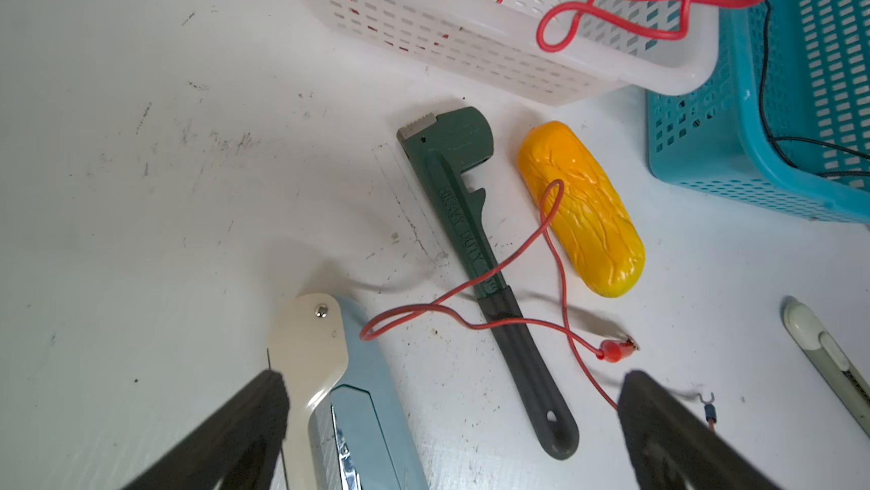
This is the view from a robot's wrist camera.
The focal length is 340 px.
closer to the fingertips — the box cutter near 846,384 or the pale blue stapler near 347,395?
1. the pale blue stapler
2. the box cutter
1.
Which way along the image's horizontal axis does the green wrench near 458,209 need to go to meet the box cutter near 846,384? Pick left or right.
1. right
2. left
1.
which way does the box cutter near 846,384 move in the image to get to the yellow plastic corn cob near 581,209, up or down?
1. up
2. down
1.
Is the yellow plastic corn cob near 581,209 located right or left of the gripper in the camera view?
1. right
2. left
1.
